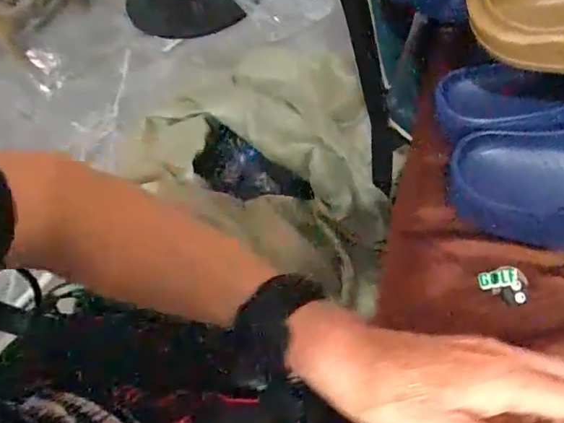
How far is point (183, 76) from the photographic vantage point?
63.25 inches

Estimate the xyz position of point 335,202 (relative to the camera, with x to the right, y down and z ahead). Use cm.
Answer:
(10.4, -2.0, 91.3)

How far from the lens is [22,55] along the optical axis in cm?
184.4

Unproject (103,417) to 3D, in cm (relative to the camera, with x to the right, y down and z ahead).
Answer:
(-13.5, 16.2, 48.1)

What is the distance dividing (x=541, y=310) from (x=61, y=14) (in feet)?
6.223

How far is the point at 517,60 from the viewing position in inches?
14.14

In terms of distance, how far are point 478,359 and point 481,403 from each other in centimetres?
2.1

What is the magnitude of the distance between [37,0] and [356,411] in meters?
1.934

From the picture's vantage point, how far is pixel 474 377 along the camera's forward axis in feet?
0.834

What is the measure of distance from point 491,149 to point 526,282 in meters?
0.122

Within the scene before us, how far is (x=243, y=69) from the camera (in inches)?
53.56

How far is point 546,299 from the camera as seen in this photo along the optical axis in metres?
0.382

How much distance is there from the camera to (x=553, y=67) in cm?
35.3

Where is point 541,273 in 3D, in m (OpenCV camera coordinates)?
(0.215, 0.051, 0.391)

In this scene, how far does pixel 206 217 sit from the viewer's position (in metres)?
0.996

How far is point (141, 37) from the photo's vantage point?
169.4 cm
